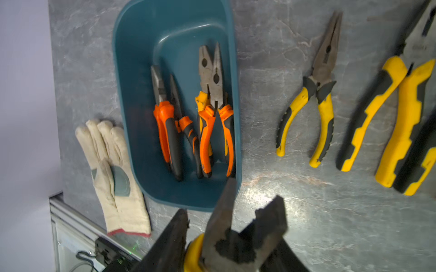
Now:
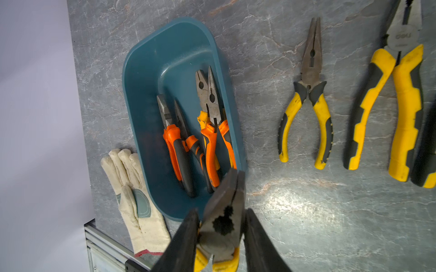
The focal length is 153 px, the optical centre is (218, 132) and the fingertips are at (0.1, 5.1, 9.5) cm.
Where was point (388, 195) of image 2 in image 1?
[370, 197]
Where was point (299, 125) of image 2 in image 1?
[300, 121]
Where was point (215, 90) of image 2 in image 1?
[221, 71]
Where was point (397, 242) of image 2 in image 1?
[368, 240]
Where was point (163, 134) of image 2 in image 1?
[153, 110]
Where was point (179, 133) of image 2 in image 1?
[172, 111]
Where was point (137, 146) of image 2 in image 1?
[123, 120]
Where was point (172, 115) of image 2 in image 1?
[167, 91]
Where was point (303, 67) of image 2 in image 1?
[316, 62]
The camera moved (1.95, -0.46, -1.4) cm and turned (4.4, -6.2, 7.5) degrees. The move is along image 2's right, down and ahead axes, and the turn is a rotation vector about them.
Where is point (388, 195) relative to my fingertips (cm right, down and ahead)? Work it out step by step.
In image 1: (370, 197)
Lens distortion: small
Without the rotation = (370, 197) rotated by (-4.4, 6.2, -7.5) degrees = (423, 196)
Shift in x = 423 - 388 = 35 px
Pixels from centre = 423 - 218 = 205 px
Depth = (focal length × move right - pixels from centre × move ahead) / shift = (153 × 1.95 - 205 × (-1.4)) / 35 = (298.35 - (-287)) / 35 = 585.35 / 35 = 16.7 cm
Right of the camera ≈ 18.6 cm
Down from the camera ≈ 6.5 cm
Offset = (right, down, depth) - fingertips = (18.6, 6.5, 16.7) - (0.1, 5.1, 9.5) = (18.5, 1.4, 7.2) cm
Between the fingers? no
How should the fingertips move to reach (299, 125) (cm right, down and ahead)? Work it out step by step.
In image 1: (300, 121)
Lens distortion: small
Without the rotation = (300, 121) rotated by (-4.4, 6.2, -7.5) degrees = (321, 120)
Shift in x = 321 - 299 = 22 px
Pixels from centre = 321 - 218 = 103 px
Depth = (focal length × move right - pixels from centre × move ahead) / shift = (153 × 1.95 - 103 × (-1.4)) / 22 = (298.35 - (-144.2)) / 22 = 442.55 / 22 = 20.1 cm
Right of the camera = (x - centre x) × depth / focal length = (299 - 218) × 20.1 / 153 = 10.6 cm
Down from the camera = (y - centre y) × depth / focal length = (125 - 132) × 20.1 / 153 = -0.9 cm
Offset = (right, down, depth) - fingertips = (10.6, -0.9, 20.1) - (0.1, 5.1, 9.5) = (10.5, -6.0, 10.6) cm
Between the fingers? no
